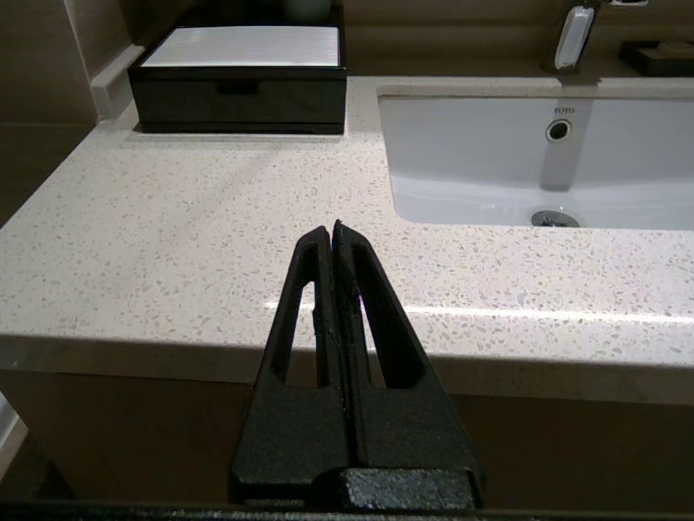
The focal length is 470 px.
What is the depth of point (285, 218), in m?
0.379
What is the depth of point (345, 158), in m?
0.449
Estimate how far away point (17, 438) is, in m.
0.520
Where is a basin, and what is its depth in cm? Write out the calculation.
Pixel: (480, 145)
Opposite edges: (567, 99), (567, 212)
Size in pixels = 212 - 99 = 113 px
Physical size ≈ 14.6 cm
Depth = focal length × physical size / size in pixels = 470 × 14.6 / 113 = 60.7 cm
